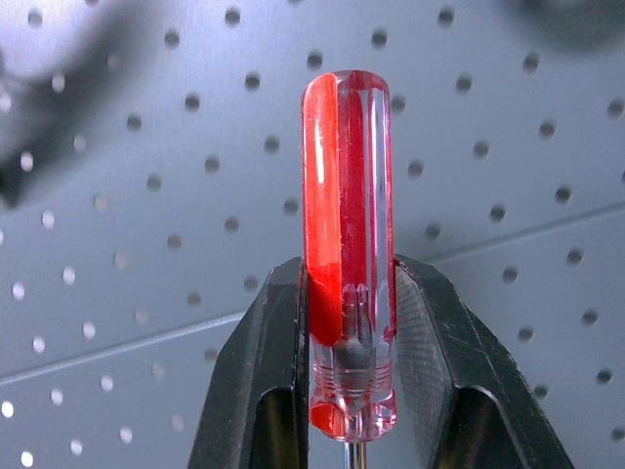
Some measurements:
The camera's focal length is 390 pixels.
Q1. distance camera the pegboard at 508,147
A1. About 147 mm

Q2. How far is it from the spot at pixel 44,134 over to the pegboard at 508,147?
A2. About 181 mm

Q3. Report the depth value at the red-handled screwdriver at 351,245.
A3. About 85 mm

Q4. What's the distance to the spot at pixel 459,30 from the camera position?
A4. About 142 mm

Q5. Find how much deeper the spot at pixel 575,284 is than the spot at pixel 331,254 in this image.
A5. About 64 mm

